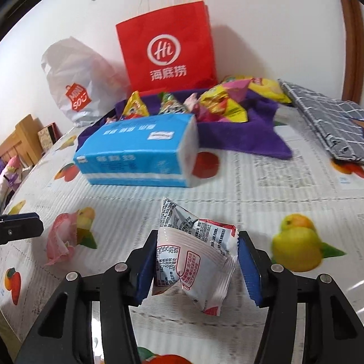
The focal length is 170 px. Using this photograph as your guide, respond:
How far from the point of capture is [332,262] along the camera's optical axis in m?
0.09

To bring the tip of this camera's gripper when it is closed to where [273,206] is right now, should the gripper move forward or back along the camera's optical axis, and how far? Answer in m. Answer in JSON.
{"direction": "forward", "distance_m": 0.028}

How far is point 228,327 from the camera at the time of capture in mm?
85

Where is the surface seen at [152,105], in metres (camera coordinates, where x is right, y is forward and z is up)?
(-0.080, 0.417, 0.199)

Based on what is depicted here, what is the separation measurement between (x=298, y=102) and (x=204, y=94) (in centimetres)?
20.1

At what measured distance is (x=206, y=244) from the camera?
0.10 metres

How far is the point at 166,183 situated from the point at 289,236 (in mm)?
140

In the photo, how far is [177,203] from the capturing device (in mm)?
182

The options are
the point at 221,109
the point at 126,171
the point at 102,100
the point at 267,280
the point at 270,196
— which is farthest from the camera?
the point at 102,100

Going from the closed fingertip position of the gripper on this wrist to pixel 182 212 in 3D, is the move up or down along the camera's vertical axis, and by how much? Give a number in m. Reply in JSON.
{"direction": "up", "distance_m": 0.023}

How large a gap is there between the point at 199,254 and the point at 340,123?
36.3cm

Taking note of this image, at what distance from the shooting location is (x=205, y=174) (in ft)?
0.68

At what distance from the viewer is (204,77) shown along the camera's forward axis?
13.90 inches

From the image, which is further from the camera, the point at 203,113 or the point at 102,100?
the point at 102,100

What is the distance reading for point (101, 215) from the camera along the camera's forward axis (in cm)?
18.9

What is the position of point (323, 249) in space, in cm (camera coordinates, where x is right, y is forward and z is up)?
(12.5, 10.7, -5.9)

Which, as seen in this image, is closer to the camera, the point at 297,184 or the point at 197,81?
the point at 297,184

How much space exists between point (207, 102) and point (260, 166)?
12.3 cm

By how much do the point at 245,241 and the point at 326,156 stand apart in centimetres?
21.1

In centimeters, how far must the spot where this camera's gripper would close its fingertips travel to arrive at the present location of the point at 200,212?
4.3

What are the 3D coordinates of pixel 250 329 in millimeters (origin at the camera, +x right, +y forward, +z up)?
(45, 79, -103)

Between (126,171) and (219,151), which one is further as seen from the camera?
(219,151)

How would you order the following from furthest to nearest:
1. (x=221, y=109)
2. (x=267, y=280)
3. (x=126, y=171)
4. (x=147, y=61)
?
1. (x=147, y=61)
2. (x=221, y=109)
3. (x=126, y=171)
4. (x=267, y=280)

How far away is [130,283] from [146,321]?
0.07m

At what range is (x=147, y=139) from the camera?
0.577ft

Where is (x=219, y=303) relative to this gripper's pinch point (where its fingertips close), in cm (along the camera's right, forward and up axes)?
(0.8, -4.0, -3.3)

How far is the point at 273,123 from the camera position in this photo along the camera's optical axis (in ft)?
0.87
